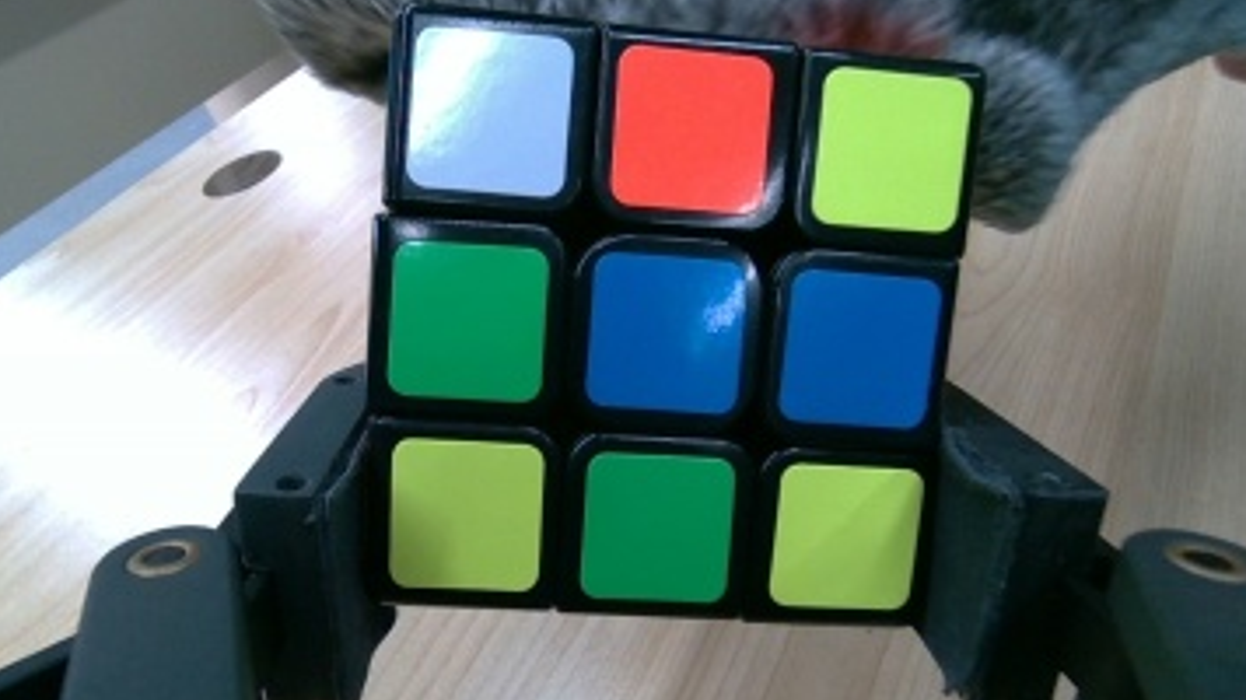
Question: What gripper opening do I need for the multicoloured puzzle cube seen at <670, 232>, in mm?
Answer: 63

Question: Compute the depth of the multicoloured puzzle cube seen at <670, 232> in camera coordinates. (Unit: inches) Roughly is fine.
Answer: 3

